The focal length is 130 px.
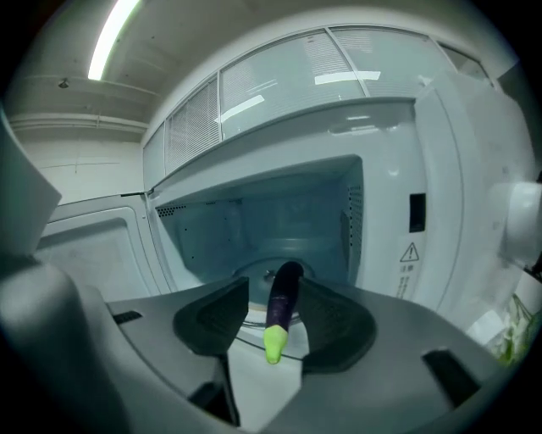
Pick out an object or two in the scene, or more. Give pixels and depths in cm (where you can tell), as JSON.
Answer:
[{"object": "dark purple eggplant", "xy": [284, 309], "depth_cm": 11.9}, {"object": "glass turntable", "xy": [251, 274]}]

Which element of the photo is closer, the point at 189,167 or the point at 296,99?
the point at 189,167

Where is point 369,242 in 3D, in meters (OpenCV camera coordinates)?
(0.061, 0.016, 0.067)

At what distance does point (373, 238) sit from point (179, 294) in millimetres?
115

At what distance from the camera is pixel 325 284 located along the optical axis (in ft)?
0.24

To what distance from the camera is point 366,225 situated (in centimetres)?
6.8

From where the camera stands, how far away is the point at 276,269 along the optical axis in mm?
266

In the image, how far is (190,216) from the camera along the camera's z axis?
24.5 centimetres

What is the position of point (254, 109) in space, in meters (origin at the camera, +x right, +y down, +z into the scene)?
(-0.118, -0.762, 0.762)

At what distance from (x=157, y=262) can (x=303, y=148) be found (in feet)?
0.89

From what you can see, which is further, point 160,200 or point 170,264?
point 170,264

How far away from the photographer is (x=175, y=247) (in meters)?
0.20

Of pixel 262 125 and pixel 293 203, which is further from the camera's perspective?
pixel 293 203

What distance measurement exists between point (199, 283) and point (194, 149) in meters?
1.29

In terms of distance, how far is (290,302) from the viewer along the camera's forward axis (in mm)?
133

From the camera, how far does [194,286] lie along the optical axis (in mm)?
226

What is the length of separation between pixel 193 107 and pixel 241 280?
1739 millimetres

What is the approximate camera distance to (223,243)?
13.26 inches
